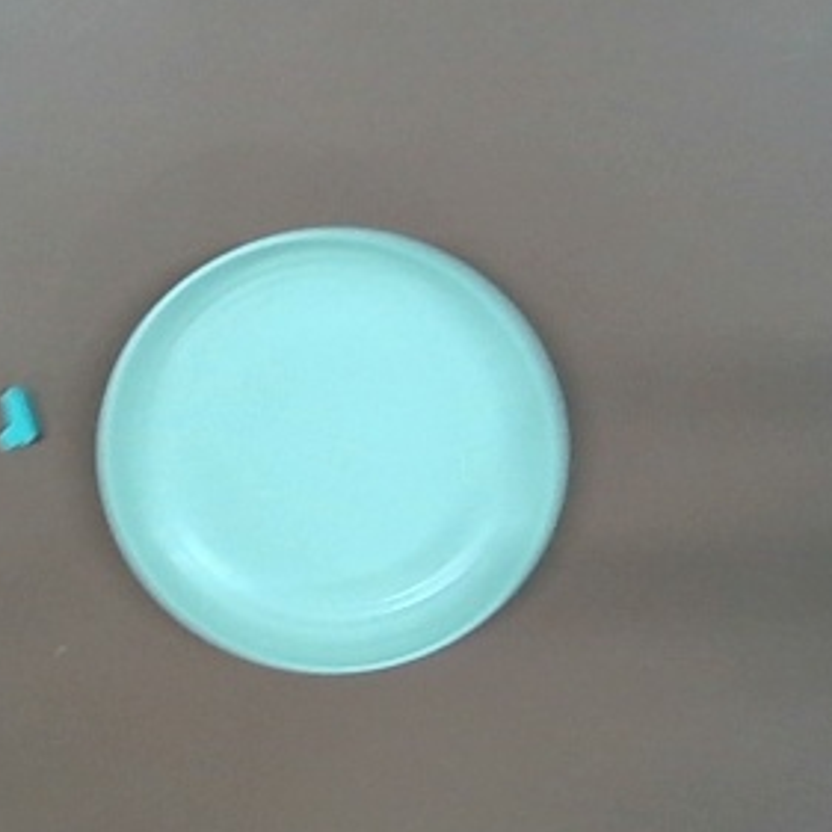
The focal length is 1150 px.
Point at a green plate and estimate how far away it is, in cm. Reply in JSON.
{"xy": [336, 451], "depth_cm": 51.2}
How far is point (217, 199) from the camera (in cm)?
48.8
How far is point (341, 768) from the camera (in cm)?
56.4
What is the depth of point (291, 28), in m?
0.467
